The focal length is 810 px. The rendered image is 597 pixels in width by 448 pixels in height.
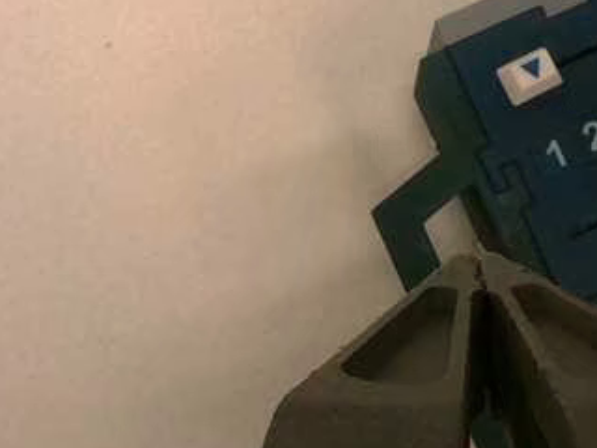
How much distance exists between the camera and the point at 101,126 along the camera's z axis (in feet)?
1.23

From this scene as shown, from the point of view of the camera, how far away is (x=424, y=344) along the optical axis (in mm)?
100

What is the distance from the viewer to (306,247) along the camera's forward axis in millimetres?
364

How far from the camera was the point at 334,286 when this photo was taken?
36.3cm

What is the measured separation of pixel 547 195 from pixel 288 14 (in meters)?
0.16

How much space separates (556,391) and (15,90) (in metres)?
0.33

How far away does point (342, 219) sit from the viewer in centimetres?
36.2

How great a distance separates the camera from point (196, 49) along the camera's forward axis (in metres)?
0.37

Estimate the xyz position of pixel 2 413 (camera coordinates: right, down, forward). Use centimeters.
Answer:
(-12.4, 8.0, 38.0)

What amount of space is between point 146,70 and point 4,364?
142 millimetres

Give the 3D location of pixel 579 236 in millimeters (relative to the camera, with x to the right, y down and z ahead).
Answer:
(96, 4, 268)

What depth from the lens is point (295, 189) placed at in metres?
0.36

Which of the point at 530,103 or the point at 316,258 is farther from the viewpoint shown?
the point at 316,258

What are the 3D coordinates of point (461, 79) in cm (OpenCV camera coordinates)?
(5.6, -5.0, 27.1)

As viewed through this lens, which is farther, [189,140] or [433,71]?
[189,140]

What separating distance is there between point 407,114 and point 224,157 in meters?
0.08

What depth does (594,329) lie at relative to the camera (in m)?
0.10

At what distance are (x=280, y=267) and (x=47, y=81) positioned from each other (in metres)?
0.13

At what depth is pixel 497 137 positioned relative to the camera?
10.63 inches

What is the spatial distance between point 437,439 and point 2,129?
33.9 cm
